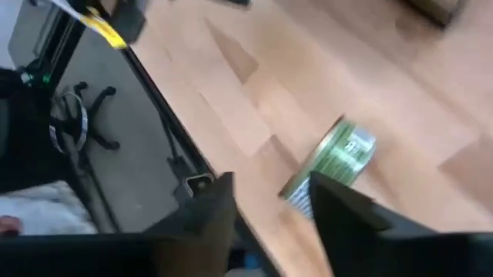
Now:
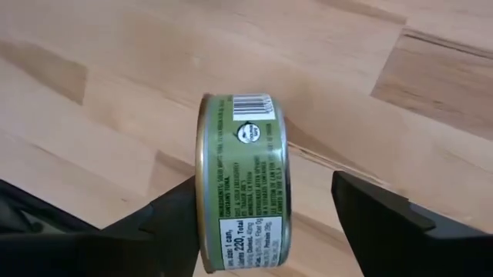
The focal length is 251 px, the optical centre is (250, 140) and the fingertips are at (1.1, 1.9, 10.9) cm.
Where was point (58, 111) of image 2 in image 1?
[225, 80]
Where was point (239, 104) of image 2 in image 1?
[355, 130]
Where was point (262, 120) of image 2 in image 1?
[362, 146]
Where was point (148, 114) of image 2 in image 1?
[281, 109]
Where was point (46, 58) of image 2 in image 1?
[234, 46]
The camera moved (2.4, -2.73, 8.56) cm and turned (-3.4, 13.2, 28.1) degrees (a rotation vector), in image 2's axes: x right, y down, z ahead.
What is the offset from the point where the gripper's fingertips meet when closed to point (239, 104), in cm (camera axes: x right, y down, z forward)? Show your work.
Same point in image 1: (355, 130)
Lens distortion: small
With the camera's turn undone = (355, 130) rotated by (3.4, -13.2, -28.1) degrees = (275, 84)
Disparity in x = 275 - 239 = 36 px
Pixels from centre = 275 - 250 = 25 px
Depth = (focal length × move right - pixels from centre × move ahead) / disparity = (251 × 2.4 - 25 × 8.56) / 36 = (602.4 - 214) / 36 = 388.4 / 36 = 10.8 cm
Right of the camera = (x - centre x) × depth / focal length = (239 - 250) × 10.8 / 251 = -0.5 cm
Down from the camera = (y - centre y) × depth / focal length = (104 - 140) × 10.8 / 251 = -1.5 cm
From the fingertips = (right, down, depth) - fingertips = (-0.5, -1.5, 10.8) - (1.1, 1.9, 10.9) = (-1.6, -3.4, -0.1) cm
Between the fingers? no
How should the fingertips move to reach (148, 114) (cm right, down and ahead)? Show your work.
Same point in image 1: (281, 109)
Lens distortion: small
With the camera's turn undone = (281, 109) rotated by (3.4, -13.2, -28.1) degrees = (203, 97)
Disparity in x = 203 - 148 = 55 px
Pixels from centre = 203 - 250 = -47 px
Depth = (focal length × move right - pixels from centre × move ahead) / disparity = (251 × 2.4 - (-47) × 8.56) / 55 = (602.4 - (-402.32)) / 55 = 1004.72 / 55 = 18.3 cm
Right of the camera = (x - centre x) × depth / focal length = (148 - 250) × 18.3 / 251 = -7.4 cm
Down from the camera = (y - centre y) × depth / focal length = (114 - 140) × 18.3 / 251 = -1.9 cm
From the fingertips = (right, down, depth) - fingertips = (-7.4, -1.9, 18.3) - (1.1, 1.9, 10.9) = (-8.5, -3.8, 7.4) cm
Between the fingers? no
